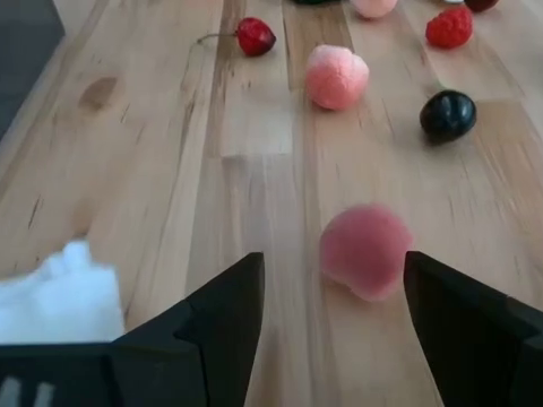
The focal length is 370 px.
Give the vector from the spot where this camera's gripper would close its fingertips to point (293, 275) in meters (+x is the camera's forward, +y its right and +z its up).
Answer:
(0.031, -0.012, -0.009)

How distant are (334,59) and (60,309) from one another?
15.1 cm

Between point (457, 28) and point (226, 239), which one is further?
point (457, 28)

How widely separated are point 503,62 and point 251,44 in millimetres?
155

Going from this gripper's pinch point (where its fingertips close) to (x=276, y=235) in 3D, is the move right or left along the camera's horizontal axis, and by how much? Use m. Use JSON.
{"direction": "left", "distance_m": 0.018}

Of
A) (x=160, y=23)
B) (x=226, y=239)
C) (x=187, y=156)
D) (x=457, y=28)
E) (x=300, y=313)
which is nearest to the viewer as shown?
(x=300, y=313)

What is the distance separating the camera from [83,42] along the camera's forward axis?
258 mm

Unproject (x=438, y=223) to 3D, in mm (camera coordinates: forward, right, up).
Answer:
(147, 70, -8)

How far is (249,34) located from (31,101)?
0.130m

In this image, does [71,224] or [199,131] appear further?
[199,131]

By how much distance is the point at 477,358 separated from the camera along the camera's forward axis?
2.56 inches

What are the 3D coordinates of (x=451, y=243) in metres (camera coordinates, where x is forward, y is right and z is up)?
(0.141, 0.072, -0.016)

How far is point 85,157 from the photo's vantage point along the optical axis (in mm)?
187

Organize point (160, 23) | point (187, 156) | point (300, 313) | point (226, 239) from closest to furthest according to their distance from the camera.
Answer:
point (300, 313) < point (226, 239) < point (187, 156) < point (160, 23)

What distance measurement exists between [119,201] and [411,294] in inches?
5.10

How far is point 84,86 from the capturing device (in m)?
0.225

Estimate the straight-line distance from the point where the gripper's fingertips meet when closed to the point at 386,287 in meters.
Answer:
0.024

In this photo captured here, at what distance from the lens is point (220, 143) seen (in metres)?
0.186

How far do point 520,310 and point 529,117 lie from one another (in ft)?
0.533

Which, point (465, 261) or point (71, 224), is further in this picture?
point (71, 224)

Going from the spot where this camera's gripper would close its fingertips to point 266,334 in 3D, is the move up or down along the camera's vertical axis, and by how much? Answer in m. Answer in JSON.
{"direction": "down", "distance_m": 0.026}

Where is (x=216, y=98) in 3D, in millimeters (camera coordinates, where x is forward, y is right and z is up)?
(209, -30, 59)

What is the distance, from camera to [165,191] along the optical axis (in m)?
0.170

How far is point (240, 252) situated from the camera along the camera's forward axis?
147 mm

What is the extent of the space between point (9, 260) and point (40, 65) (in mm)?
137

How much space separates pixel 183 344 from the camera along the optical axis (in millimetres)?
59

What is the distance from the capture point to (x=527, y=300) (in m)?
0.124
